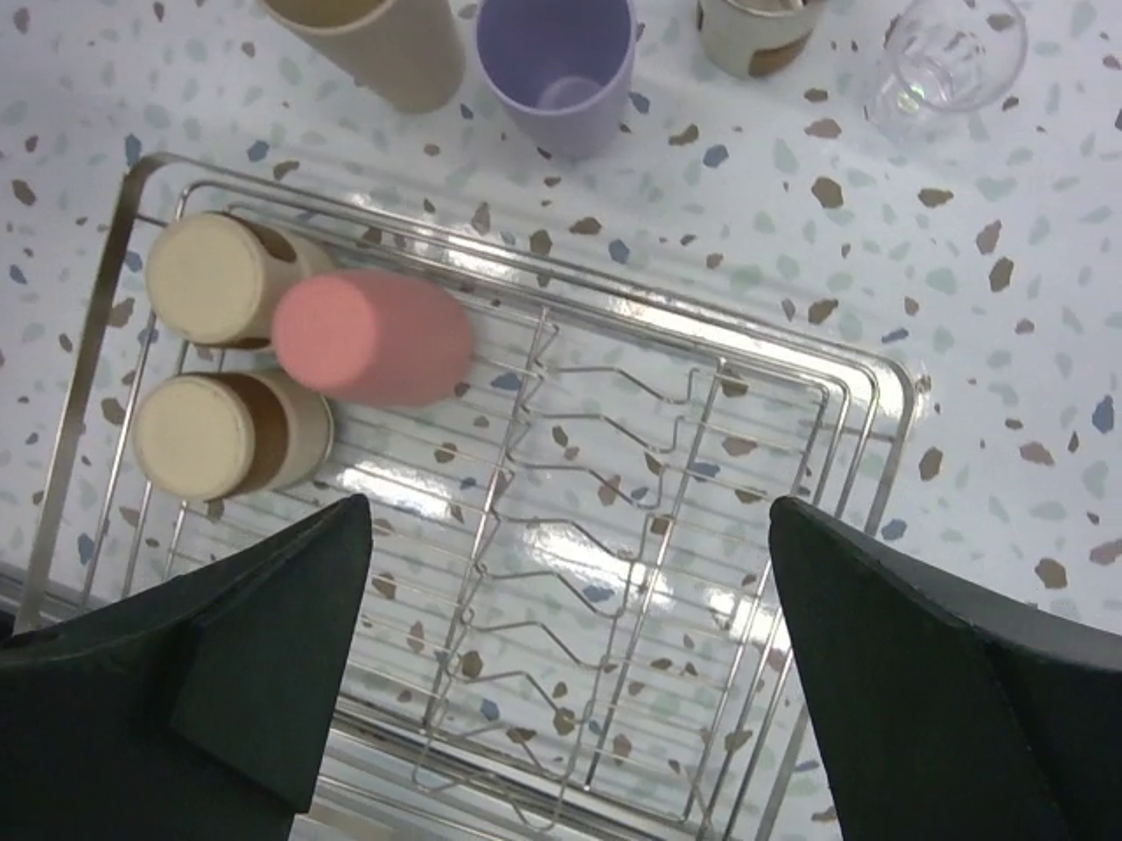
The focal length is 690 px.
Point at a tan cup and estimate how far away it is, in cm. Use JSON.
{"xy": [749, 35], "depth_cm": 35.8}
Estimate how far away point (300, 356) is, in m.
0.311
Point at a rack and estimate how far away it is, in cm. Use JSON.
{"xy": [570, 656], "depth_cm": 44.5}
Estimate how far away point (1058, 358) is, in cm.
40.5
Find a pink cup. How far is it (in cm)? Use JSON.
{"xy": [372, 337], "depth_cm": 30.8}
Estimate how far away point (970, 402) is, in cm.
41.1
